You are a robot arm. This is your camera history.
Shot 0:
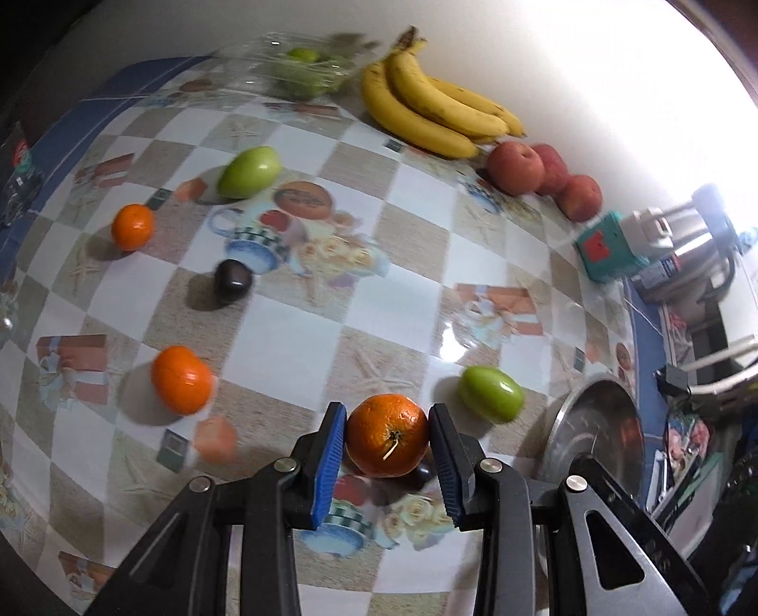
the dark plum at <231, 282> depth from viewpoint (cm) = 16
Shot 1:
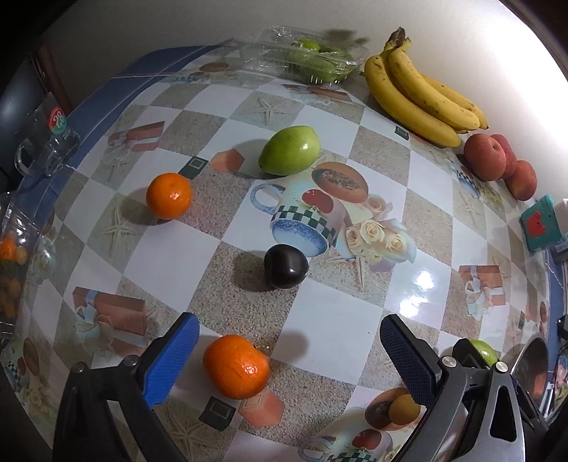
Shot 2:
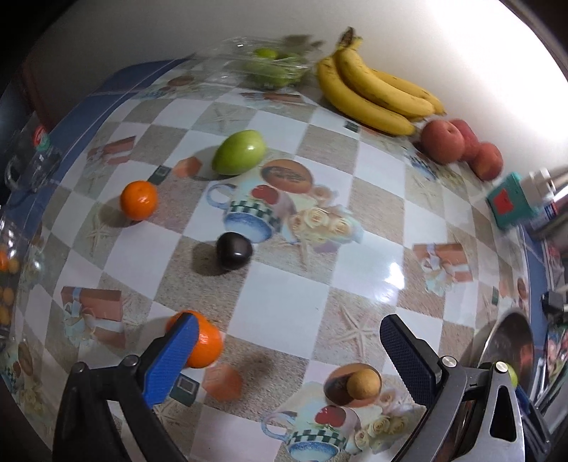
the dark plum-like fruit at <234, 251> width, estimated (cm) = 3
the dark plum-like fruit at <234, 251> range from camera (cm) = 15
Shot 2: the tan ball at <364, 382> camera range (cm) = 13
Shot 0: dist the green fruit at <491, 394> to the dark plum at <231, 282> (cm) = 19
